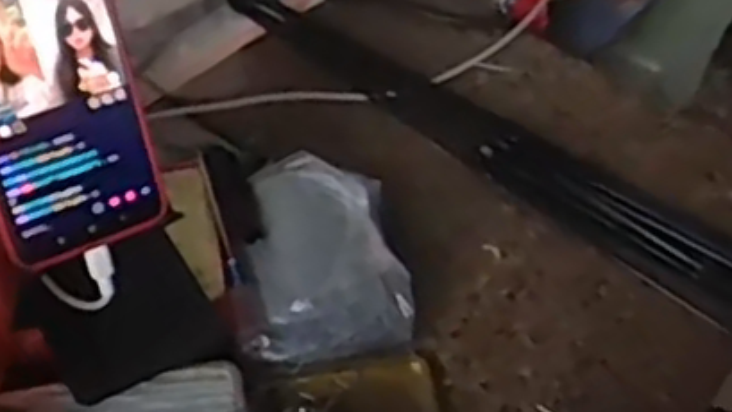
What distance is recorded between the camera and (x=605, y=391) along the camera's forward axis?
562mm

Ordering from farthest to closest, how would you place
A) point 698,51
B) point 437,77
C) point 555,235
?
point 698,51 → point 437,77 → point 555,235

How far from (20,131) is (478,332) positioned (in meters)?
0.269

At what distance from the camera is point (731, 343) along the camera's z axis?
586 millimetres

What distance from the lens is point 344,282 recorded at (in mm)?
551

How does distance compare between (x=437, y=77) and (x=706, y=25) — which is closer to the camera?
(x=437, y=77)

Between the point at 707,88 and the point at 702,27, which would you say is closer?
the point at 702,27

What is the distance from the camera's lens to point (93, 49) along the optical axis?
0.469 m

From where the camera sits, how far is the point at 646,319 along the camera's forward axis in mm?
593

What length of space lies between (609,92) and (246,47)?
24.5cm

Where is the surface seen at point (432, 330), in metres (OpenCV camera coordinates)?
(0.037, 0.070, 0.594)

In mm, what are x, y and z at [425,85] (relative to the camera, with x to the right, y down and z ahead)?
(37, -77, 689)

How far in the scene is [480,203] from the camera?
645mm

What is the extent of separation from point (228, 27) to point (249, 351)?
0.277m

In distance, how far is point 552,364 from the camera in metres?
0.574

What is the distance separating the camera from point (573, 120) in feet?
2.275

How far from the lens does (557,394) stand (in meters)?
0.561

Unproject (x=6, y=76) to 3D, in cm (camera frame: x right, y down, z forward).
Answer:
(-15.4, -5.5, 45.1)

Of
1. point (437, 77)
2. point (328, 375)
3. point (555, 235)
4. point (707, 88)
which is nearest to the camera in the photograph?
point (328, 375)

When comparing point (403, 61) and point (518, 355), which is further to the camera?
point (403, 61)

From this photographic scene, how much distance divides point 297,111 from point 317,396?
20.6cm

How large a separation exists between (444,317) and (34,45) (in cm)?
26.8

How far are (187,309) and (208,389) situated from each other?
4.2cm
